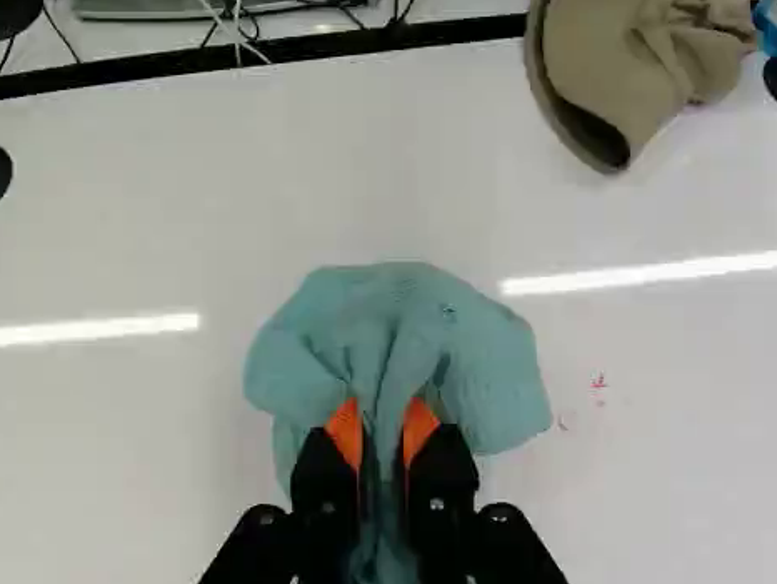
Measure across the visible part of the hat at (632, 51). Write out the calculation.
Actual size ≈ 20.1 cm
Edge pixels: (524, 51), (752, 51)
Size in pixels = 752 − 524 = 228 px
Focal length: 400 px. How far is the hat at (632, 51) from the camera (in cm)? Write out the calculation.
Depth = focal length × actual size ÷ size in pixels = 400 × 20.1 ÷ 228 = 35.3 cm
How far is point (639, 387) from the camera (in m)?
0.307
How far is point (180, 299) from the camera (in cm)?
32.6
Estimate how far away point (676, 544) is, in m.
0.276
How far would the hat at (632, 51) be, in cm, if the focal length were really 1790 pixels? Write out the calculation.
Depth = focal length × actual size ÷ size in pixels = 1790 × 20.1 ÷ 228 = 157.8 cm
